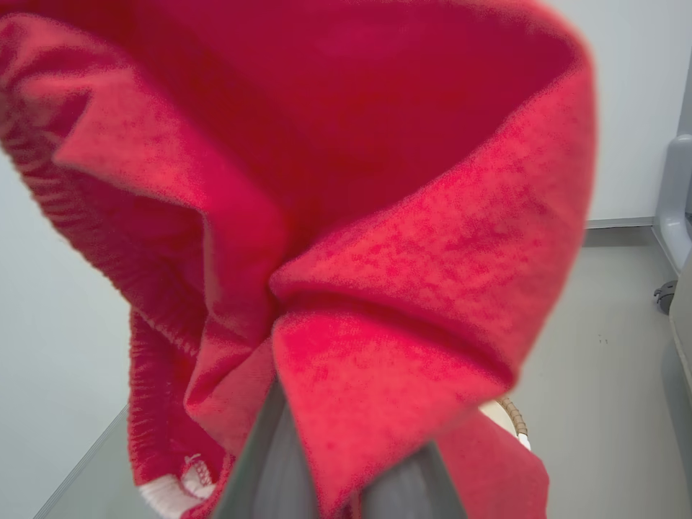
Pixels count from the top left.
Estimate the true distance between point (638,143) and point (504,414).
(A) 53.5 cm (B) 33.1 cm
A

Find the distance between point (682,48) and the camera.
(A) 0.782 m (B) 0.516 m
B

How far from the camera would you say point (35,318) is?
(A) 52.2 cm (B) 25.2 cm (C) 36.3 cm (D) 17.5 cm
A

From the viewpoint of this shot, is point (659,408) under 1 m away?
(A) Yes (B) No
A

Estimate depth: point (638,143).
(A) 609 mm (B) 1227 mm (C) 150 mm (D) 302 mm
A

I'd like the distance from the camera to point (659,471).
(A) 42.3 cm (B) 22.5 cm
A

